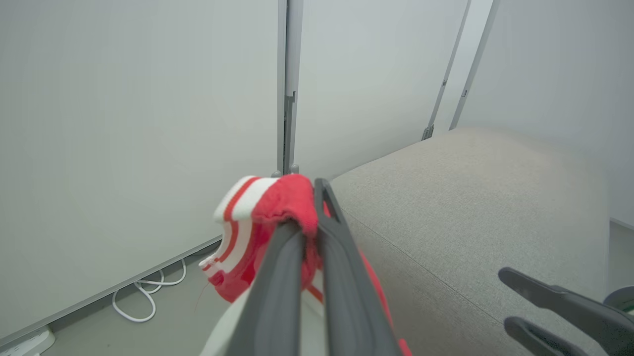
Query: how much deeper in the frame is pixel (437, 65) than pixel (564, 174)
(in cm) Leave out the unit.
Result: 58.1
Query: Range to pixel (382, 196)? (in cm) Leave out the unit.
Result: 54.1
Query: How far from pixel (564, 174) is pixel (370, 36)? (in cm) Leave out the unit.
Result: 75.4
Query: How far does the camera sit from pixel (483, 44)? (in cm) Leave out the unit.
Result: 122.7
Query: Of the two, pixel (251, 43) and pixel (540, 91), which one is farther back?
Result: pixel (540, 91)
Query: Is pixel (370, 36) less than 150 cm away from where the picture was taken? True or false?
Result: True
Query: I'm wondering how far pixel (483, 44) is from pixel (437, 65). (in cm) Leave out the unit.
Result: 24.7
Query: What's the distance between pixel (382, 196) and pixel (251, 43)? (in cm) Leave out the unit.
Result: 48.6
